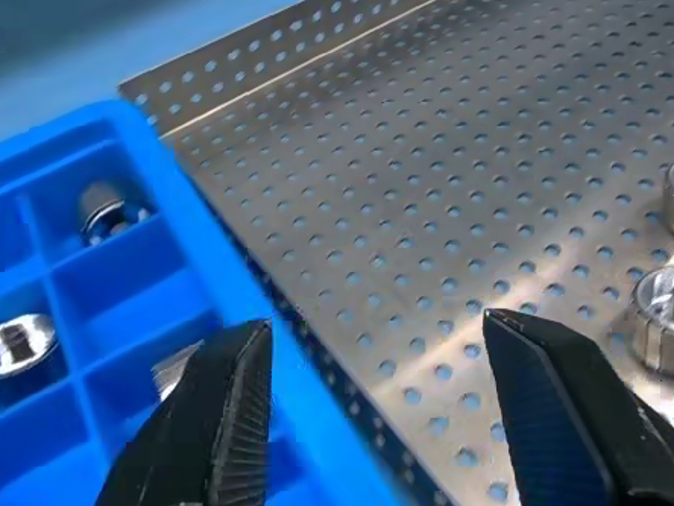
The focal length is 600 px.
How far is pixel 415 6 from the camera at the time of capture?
414 millimetres

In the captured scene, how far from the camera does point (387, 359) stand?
0.239m

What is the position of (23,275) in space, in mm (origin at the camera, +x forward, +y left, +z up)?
(279, 149, -11)

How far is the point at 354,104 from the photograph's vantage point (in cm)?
35.6

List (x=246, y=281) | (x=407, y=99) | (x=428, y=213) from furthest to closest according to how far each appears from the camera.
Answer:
1. (x=407, y=99)
2. (x=428, y=213)
3. (x=246, y=281)

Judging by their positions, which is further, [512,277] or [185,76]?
[185,76]

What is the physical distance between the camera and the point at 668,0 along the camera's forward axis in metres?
0.380

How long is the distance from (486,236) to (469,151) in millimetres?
60

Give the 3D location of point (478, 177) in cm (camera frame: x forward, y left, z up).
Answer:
(30.0, -7.0, 3.7)

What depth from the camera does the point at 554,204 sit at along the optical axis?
28.2cm

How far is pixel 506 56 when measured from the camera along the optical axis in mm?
365

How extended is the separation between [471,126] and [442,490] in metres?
0.200

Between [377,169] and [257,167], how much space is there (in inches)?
2.59

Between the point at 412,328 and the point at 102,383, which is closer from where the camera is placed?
the point at 102,383

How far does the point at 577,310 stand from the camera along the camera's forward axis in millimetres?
245

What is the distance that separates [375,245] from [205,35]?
0.236 metres

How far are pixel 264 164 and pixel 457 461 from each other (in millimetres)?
188

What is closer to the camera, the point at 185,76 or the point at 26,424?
the point at 26,424

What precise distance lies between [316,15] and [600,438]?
0.357m

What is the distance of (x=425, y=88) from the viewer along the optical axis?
0.354 metres

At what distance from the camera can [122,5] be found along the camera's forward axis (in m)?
0.472

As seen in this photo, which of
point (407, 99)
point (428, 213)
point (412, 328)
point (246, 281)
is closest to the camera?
point (246, 281)

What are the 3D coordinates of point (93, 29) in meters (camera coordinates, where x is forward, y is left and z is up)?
(0.450, 0.187, 0.171)
